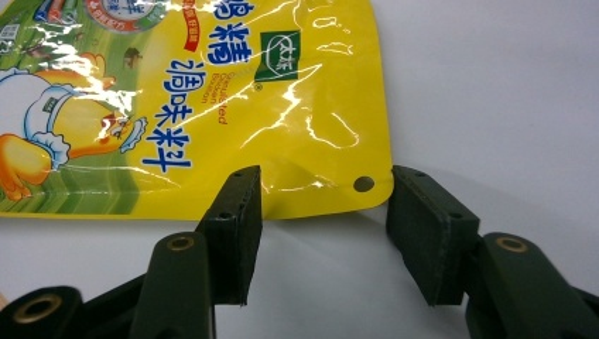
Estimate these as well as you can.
dist the glossy yellow pouch near column 283, row 106 to the yellow seasoning pouch near column 212, row 91?
3.5cm
Give me the direct distance from the surface at column 481, row 100 to the surface at column 198, row 51.
12.8cm
Give an estimate of the distance between the surface at column 492, row 189 and the surface at column 205, row 51.
13.6cm
Is the surface at column 492, row 189 more remote from the camera than the glossy yellow pouch near column 283, row 106? True or false?
False
The yellow seasoning pouch near column 212, row 91 is how far from the camera?
13.7cm
Kindly provide the distance between the surface at column 280, row 245 and the surface at column 396, row 287.
4.2cm
